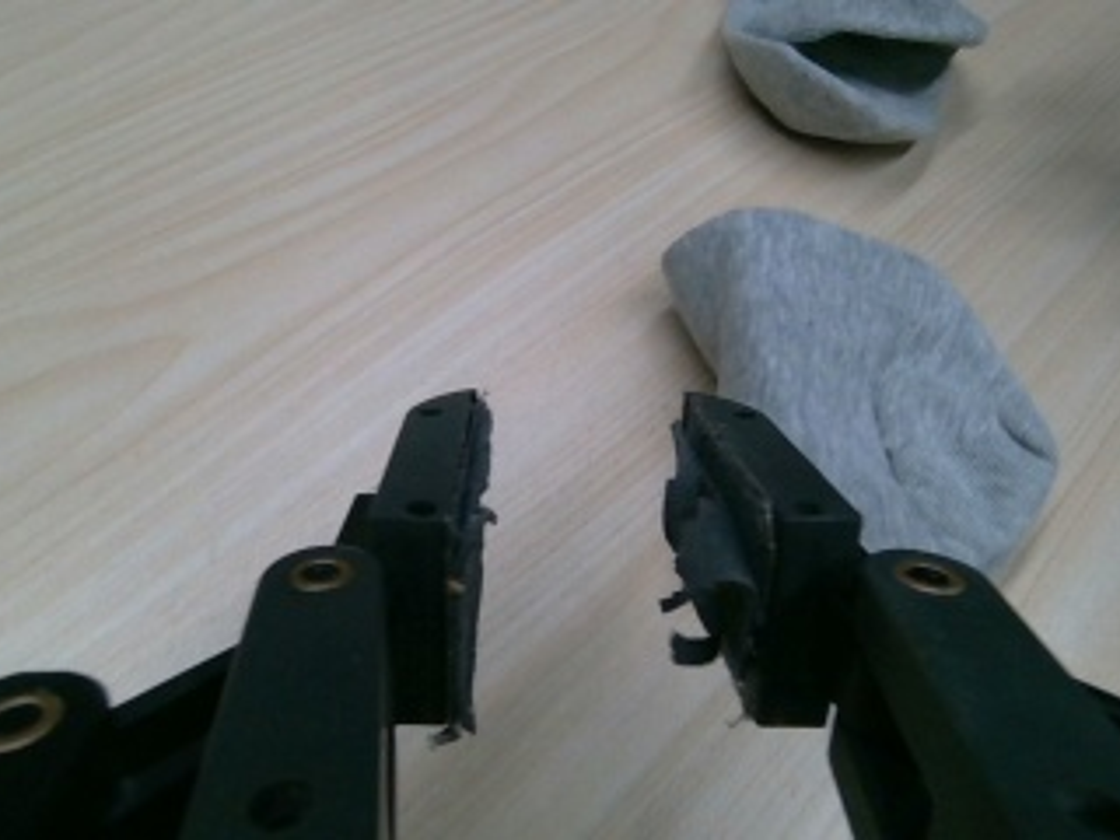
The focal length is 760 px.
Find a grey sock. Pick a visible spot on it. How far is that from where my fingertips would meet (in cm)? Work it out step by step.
Where the fingertips would meet: at (583, 470), depth ≈ 11.4 cm
Grey sock: at (841, 337), depth ≈ 15.6 cm
Ahead = object depth − fingertip depth = 15.6 − 11.4 = 4.2 cm
Right of the fingertips ≈ 5.7 cm
Down from the fingertips ≈ -2.5 cm
Straight-line distance = √(ahead² + right² + down²) = √(4.2² + 5.7² + (-2.5)²) = 7.5 cm
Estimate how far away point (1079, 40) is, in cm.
28.7
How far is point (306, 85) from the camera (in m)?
0.231
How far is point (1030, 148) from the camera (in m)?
0.244
